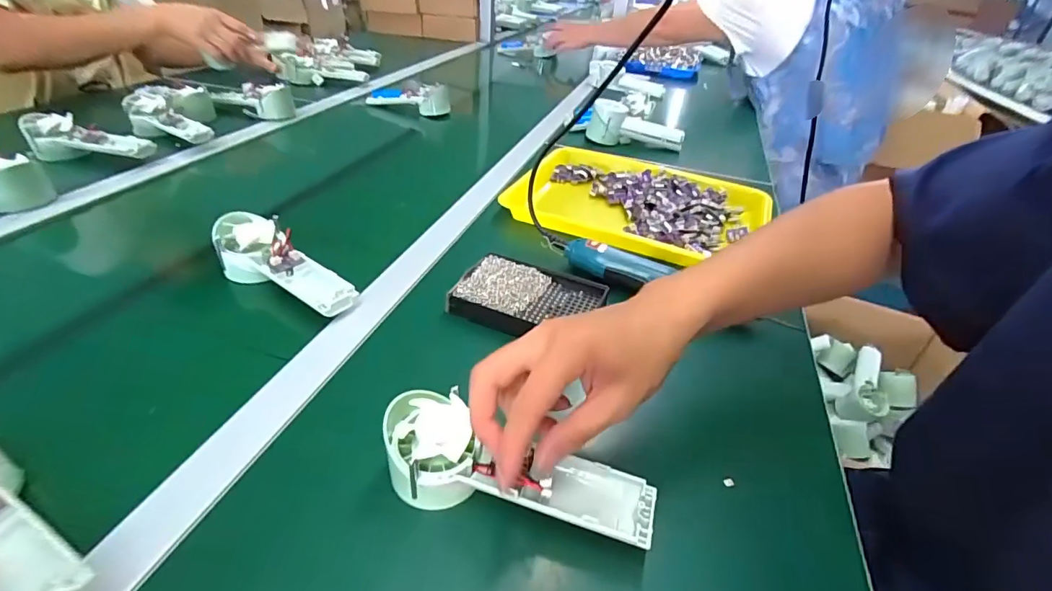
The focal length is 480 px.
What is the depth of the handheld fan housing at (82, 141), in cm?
68.5
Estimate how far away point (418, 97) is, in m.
0.977
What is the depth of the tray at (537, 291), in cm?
48.2
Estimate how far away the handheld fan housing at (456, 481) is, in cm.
31.1
